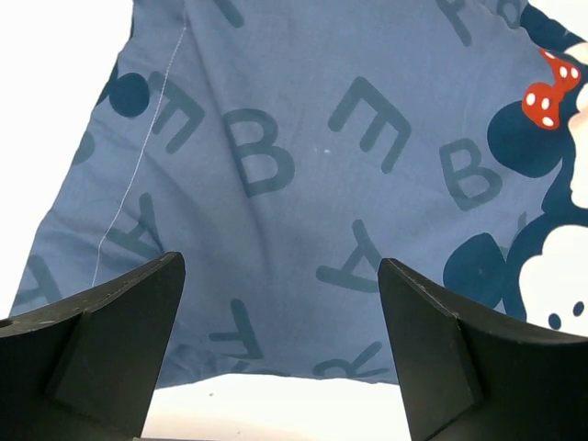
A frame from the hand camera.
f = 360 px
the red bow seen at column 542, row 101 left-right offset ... Right by 0.223 meters.
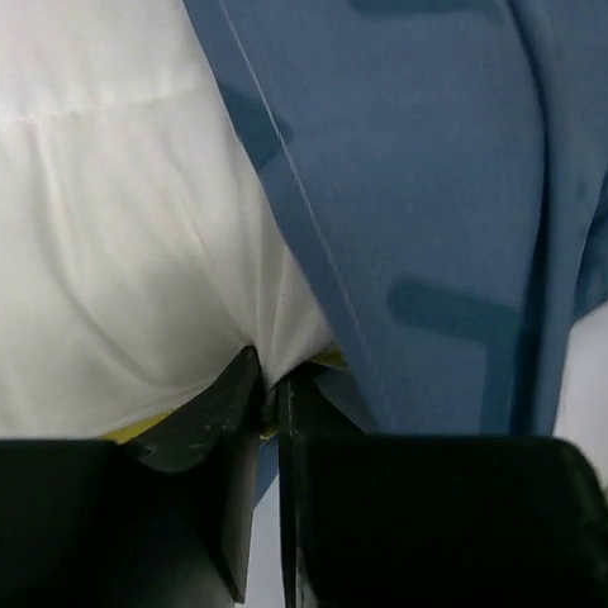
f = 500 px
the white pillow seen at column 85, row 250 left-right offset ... Left by 0.075 meters.
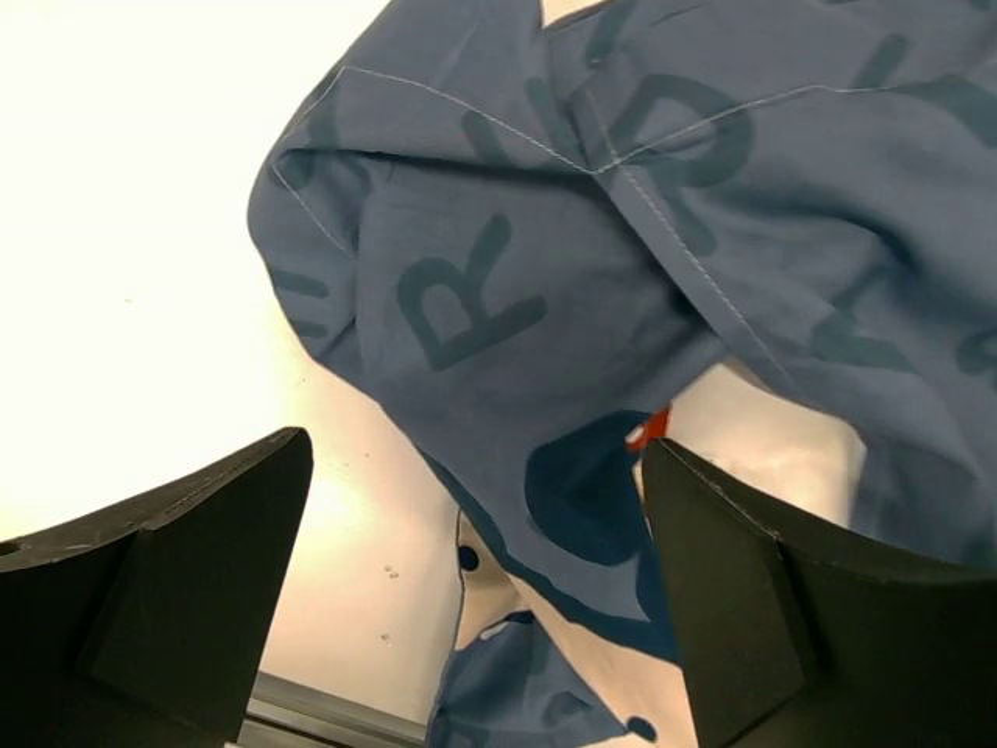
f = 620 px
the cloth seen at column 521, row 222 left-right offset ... Right by 0.013 meters.
